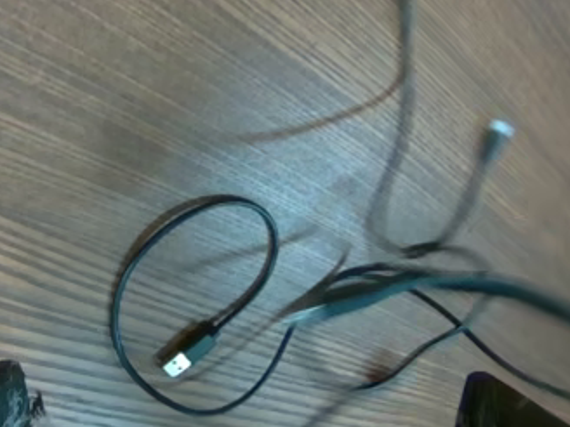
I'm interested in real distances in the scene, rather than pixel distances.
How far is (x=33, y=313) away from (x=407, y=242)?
223mm

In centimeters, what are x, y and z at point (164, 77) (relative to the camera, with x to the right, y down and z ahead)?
(-5.1, -5.8, 23.4)

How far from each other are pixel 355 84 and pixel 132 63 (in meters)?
0.12

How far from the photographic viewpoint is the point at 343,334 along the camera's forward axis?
1.198ft

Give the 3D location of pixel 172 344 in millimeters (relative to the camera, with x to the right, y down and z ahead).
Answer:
(-59, 69, 296)

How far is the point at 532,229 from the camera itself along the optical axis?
17.03 inches

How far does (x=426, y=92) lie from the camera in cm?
31.9

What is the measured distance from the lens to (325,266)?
0.33 meters

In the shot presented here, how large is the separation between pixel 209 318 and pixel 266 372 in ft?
0.21

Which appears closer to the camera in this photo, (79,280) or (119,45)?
(119,45)

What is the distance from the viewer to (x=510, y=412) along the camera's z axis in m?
0.08

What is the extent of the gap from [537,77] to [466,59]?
0.229ft

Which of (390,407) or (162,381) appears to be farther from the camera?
(390,407)

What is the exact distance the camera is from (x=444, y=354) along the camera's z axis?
439 millimetres

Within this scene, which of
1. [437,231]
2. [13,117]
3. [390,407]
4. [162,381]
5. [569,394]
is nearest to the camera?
[13,117]

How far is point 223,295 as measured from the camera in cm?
30.1

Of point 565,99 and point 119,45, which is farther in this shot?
point 565,99

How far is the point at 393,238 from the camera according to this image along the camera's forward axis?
0.35 metres

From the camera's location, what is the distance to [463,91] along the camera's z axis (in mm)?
334

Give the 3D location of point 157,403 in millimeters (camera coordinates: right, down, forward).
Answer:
(-70, 104, 307)

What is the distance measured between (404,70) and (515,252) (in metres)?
0.20

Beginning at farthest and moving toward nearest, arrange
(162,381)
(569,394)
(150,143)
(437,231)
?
(569,394) > (437,231) > (162,381) > (150,143)

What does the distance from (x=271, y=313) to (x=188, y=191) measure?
0.10 metres
